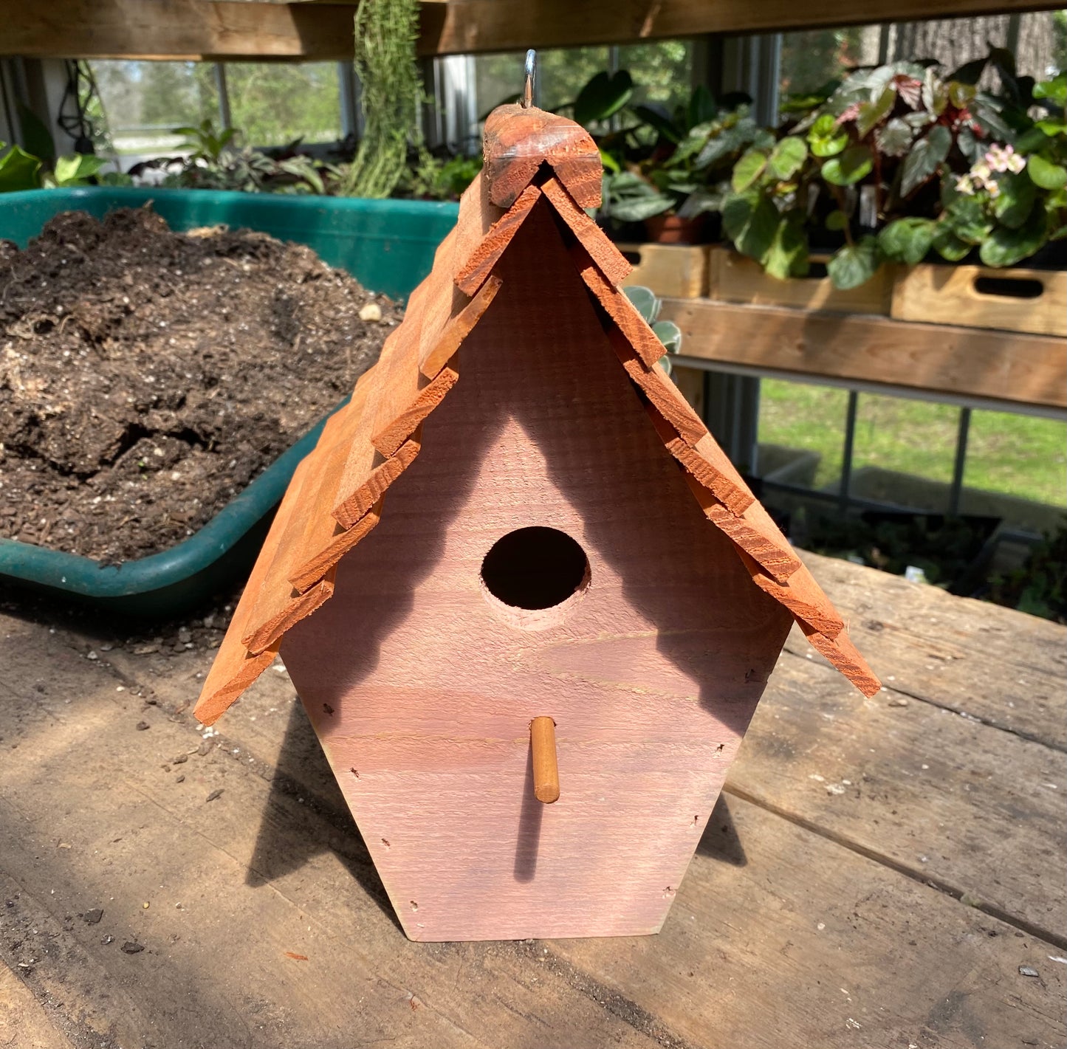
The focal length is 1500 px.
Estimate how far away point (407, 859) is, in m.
1.08
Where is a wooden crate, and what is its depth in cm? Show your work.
Pixel: (795, 289)
Edges: (707, 274), (891, 300)
Span in the image = sqrt((891 - 707)**2 + (300 - 274)**2) = 186 px
Real span ~ 21.5 cm
Distance = focal length * real span / span in the image = 1500 * 21.5 / 186 = 173.4 cm
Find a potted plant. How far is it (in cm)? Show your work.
Pixel: (664, 155)
Edges: (572, 103), (724, 189)
Span in the image = sqrt((724 - 572)**2 + (189 - 103)**2) = 175 px
Real span ~ 22.0 cm
Distance = focal length * real span / span in the image = 1500 * 22.0 / 175 = 188.6 cm
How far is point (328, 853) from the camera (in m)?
1.13
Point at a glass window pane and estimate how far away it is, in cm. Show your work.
Pixel: (153, 102)
Edges: (103, 107), (218, 95)
Span in the image = sqrt((218 - 103)**2 + (107 - 95)**2) = 116 px
Real span ~ 19.4 cm
Distance = focal length * real span / span in the image = 1500 * 19.4 / 116 = 250.9 cm
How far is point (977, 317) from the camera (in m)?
1.60
